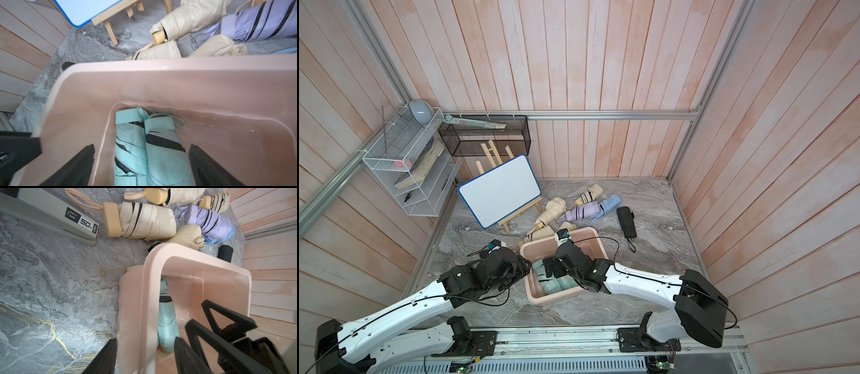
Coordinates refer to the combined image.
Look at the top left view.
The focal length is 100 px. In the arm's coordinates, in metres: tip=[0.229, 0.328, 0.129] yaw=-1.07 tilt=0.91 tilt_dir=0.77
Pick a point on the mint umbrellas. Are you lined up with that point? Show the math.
Mint umbrellas: at (164, 152)
Spot straight below the gripper: (158, 146)
Gap right in the picture ≈ 0.007 m
Gap up in the picture ≈ -0.007 m
Picture right, in the arm's axes = (cos(yaw), sin(yaw)) = (cos(-1.07), sin(-1.07)) = (0.480, -0.877)
Picture up, in the arm's axes = (-sin(yaw), cos(yaw)) = (0.877, 0.480)
Move = gap right · picture right + gap up · picture up = 0.007 · (0.480, -0.877) + (-0.007) · (0.877, 0.480) = (-0.003, -0.009) m
Goal = tip + move = (0.229, 0.328) + (-0.003, -0.009) = (0.226, 0.319) m
Distance to move = √((-0.003)² + (-0.009)²) = 0.009 m
Lined up (within 0.02 m)? 0.009 < 0.02, so yes
